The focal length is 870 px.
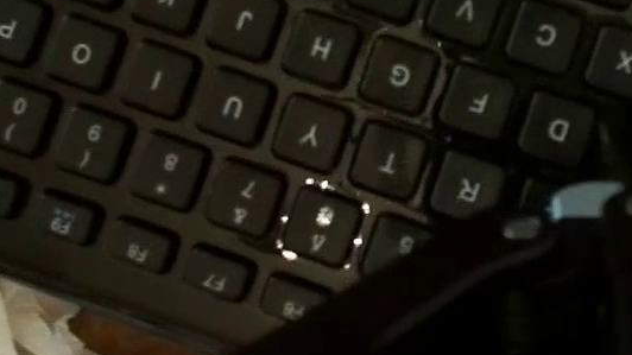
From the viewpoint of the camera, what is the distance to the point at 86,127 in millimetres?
213

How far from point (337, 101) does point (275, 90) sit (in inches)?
0.58

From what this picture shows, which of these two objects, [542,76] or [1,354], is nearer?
[542,76]

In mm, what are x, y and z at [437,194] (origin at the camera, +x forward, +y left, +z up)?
(195, -27, -4)

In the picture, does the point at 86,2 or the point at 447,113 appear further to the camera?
the point at 86,2

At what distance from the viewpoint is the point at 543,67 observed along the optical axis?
187 mm

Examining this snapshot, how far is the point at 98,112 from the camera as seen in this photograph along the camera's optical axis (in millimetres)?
212

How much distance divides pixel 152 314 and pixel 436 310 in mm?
122

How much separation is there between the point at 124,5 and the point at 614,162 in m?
0.12

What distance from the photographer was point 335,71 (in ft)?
0.65

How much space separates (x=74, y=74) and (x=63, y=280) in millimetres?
48

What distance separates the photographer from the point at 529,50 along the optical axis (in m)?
0.19

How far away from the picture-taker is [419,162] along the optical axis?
0.20 m

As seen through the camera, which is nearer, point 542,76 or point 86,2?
point 542,76

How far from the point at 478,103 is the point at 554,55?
0.02 meters

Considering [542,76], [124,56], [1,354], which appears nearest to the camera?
[542,76]

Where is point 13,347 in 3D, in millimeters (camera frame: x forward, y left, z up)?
(237, 72, -40)

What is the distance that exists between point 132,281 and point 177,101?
0.04 meters

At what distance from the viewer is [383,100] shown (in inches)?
7.72

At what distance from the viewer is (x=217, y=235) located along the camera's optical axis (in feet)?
0.69

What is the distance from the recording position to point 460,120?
0.19 m

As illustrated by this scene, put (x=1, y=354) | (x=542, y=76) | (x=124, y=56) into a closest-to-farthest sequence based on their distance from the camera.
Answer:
(x=542, y=76)
(x=124, y=56)
(x=1, y=354)

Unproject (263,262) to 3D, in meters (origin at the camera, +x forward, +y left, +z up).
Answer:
(0.207, 0.011, -0.019)
